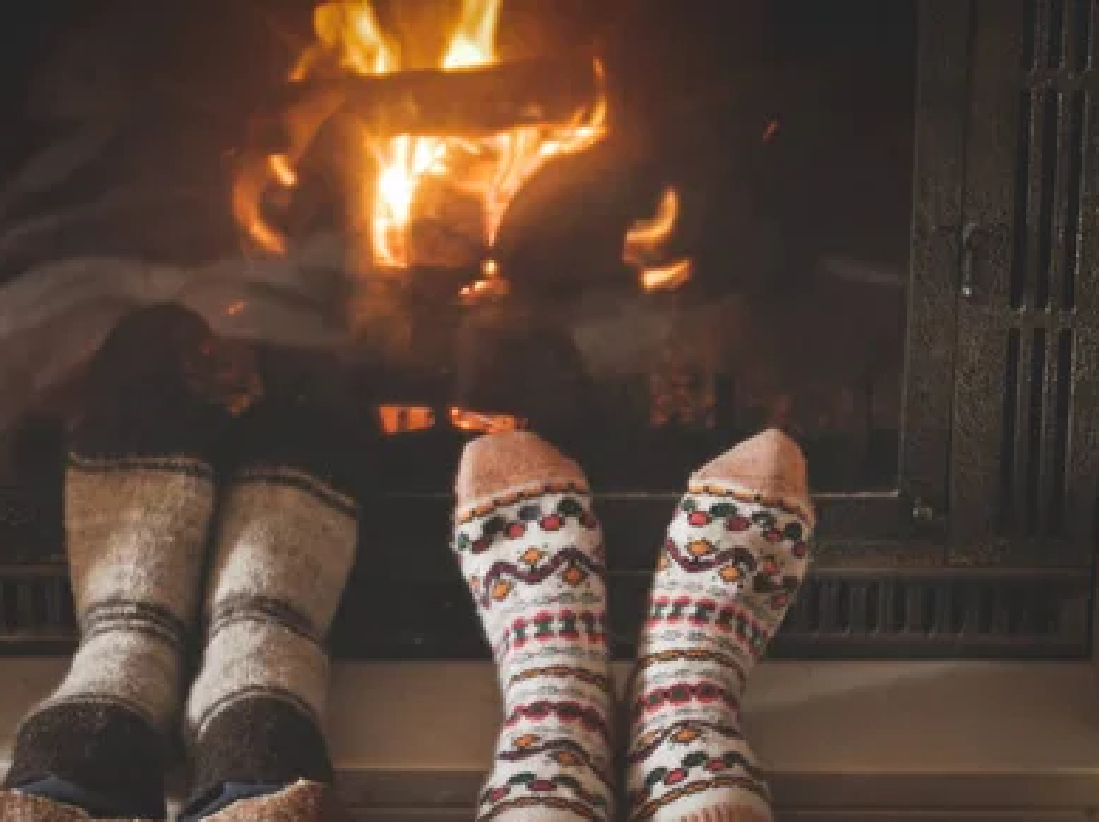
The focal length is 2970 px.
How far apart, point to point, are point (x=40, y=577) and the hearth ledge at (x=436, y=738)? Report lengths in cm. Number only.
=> 34.4
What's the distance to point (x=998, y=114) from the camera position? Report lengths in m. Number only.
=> 2.149
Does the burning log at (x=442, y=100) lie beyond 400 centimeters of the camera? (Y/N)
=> N
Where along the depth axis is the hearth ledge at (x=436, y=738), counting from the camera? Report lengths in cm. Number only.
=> 213.4
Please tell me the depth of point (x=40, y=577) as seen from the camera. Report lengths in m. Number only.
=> 2.261
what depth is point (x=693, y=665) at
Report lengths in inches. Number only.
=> 82.7
